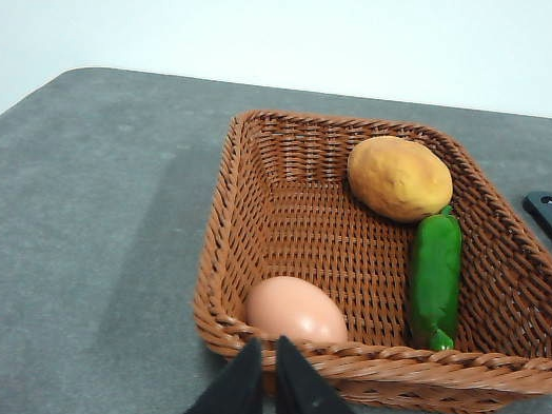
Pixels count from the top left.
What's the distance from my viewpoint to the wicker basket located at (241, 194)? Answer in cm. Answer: 32.0 cm
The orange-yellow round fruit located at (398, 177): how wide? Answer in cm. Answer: 8.6 cm
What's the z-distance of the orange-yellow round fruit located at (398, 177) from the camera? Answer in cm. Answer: 35.3 cm
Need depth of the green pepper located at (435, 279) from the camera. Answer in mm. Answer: 292 mm
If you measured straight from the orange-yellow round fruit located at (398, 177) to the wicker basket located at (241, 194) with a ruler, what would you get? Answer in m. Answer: 0.119 m
